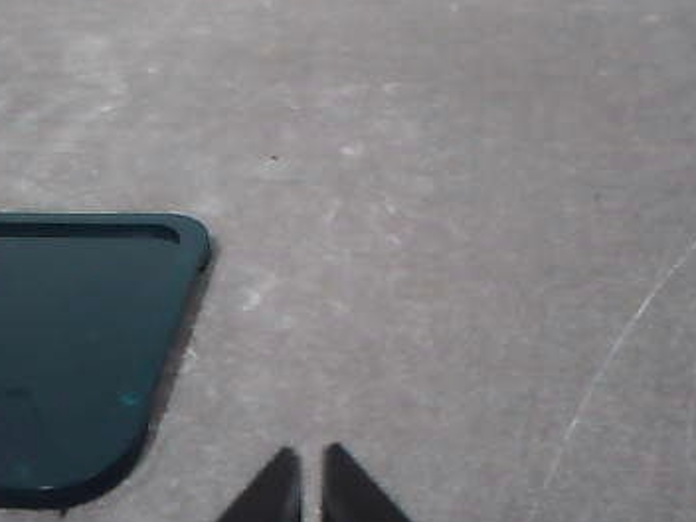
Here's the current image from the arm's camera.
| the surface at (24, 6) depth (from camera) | 67.5 cm |
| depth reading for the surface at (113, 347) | 32.6 cm |
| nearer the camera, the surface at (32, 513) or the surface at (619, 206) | the surface at (32, 513) |
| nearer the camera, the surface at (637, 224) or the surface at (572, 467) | the surface at (572, 467) |
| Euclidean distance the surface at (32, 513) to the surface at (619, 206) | 28.2 cm |
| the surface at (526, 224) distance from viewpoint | 40.1 cm |
